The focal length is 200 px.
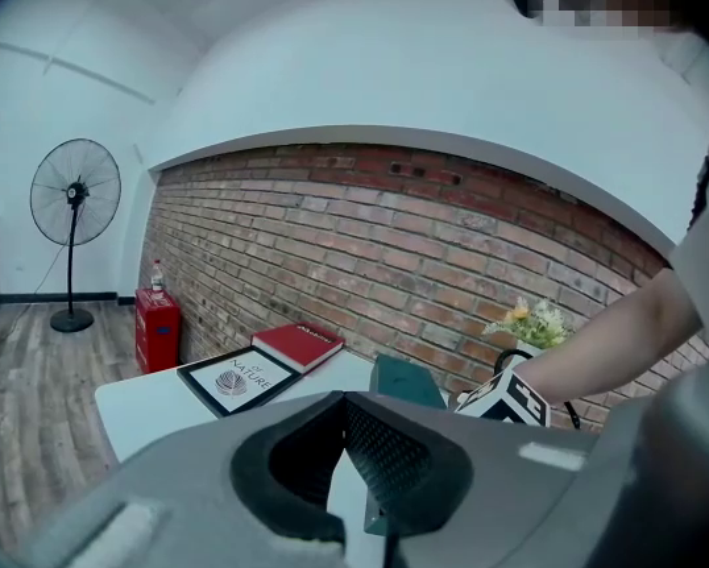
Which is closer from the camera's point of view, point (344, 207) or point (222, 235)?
point (344, 207)

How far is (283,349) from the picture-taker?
0.444 meters

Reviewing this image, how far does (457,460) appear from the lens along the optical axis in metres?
0.043

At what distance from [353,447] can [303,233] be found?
2.345 feet

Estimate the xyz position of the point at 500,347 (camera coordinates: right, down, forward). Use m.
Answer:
(0.421, 0.175, 0.491)

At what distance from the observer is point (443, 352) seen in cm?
54.3

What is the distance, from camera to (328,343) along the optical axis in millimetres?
571

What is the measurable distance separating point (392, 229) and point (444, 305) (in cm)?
27.6

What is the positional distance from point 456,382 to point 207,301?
1190 mm

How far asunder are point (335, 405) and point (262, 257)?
804mm

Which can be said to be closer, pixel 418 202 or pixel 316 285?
pixel 418 202

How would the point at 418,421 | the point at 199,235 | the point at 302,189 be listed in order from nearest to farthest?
1. the point at 418,421
2. the point at 302,189
3. the point at 199,235

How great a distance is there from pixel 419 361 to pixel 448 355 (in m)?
0.088

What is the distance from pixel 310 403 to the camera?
0.084 metres

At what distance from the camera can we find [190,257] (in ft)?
3.271

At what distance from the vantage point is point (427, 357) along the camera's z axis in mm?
557

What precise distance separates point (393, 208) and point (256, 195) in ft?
2.056

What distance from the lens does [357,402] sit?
0.088 m

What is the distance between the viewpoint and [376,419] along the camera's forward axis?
73mm

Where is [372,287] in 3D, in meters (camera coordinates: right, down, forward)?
(0.056, 0.012, 0.625)

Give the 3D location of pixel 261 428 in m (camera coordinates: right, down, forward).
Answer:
(-0.033, 0.053, 0.058)

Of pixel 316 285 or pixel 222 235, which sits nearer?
pixel 316 285

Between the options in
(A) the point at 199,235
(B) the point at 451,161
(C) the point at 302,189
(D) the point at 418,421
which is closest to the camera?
(D) the point at 418,421
